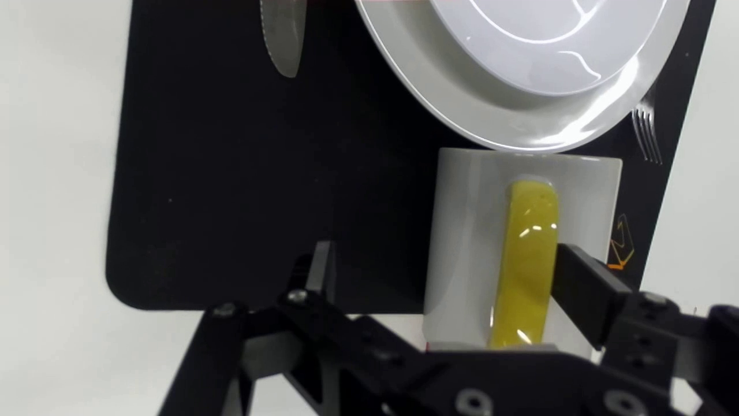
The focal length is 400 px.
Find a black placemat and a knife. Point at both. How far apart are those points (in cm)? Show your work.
Black placemat: at (231, 174), depth: about 18.4 cm
Knife: at (284, 40), depth: about 18.2 cm
Difference across the image: about 6.6 cm
Depth difference = 18.4 - 18.2 = 0.2 cm
Straight-line distance = sqrt(difference across the image^2 + depth difference^2) = sqrt(6.6^2 + 0.2^2) = 6.6 cm
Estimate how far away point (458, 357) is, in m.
0.085
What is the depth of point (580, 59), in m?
0.219
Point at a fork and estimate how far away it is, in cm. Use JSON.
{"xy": [646, 136], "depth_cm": 28.4}
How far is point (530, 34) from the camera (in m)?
0.212
